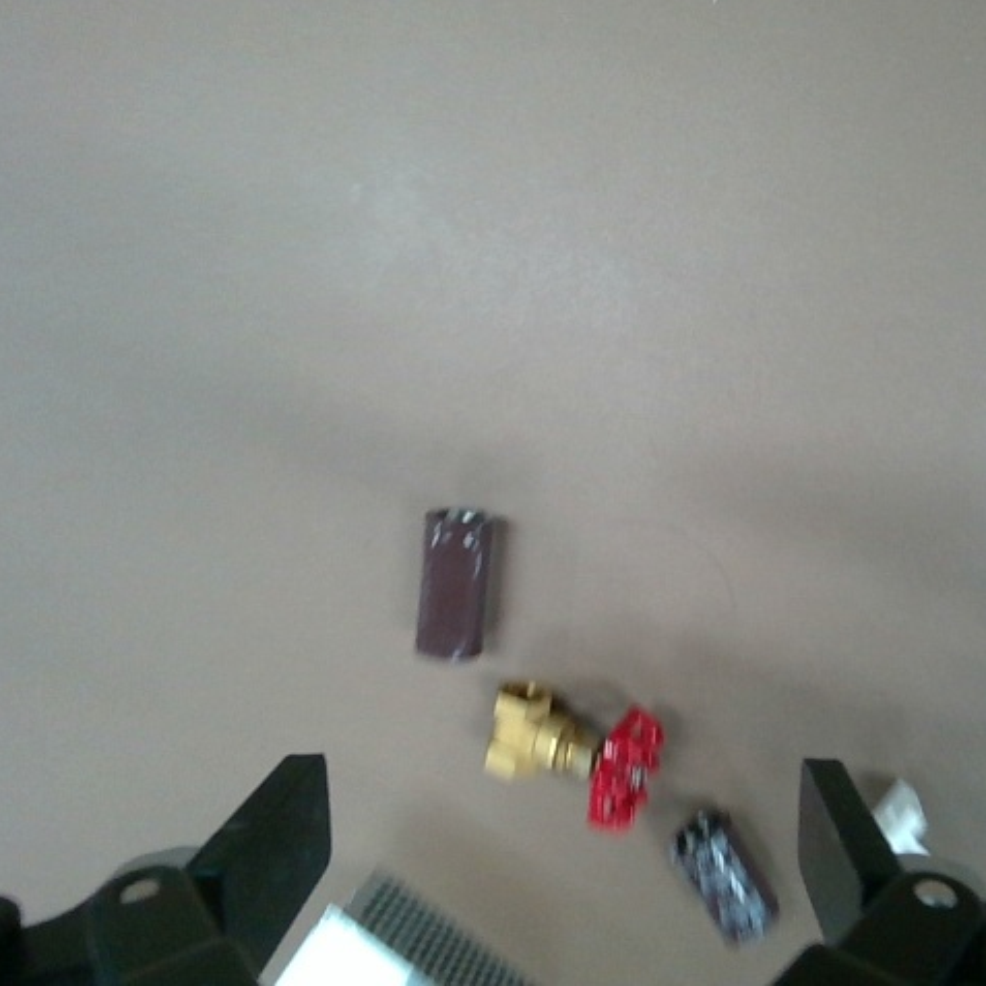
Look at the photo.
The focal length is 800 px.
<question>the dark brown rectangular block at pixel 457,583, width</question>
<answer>The true width of the dark brown rectangular block at pixel 457,583 is 0.028 m.</answer>
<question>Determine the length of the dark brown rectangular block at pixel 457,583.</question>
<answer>Tip to tip, the dark brown rectangular block at pixel 457,583 measures about 0.064 m.</answer>
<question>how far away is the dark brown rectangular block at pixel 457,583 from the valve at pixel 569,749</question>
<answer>Going straight from the valve at pixel 569,749 to the dark brown rectangular block at pixel 457,583 covers 0.084 m.</answer>
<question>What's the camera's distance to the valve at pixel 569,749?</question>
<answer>Relative to the camera, the valve at pixel 569,749 sits at a depth of 0.339 m.</answer>
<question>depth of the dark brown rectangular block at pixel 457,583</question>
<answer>The dark brown rectangular block at pixel 457,583 lies at roughly 0.339 m from the camera.</answer>
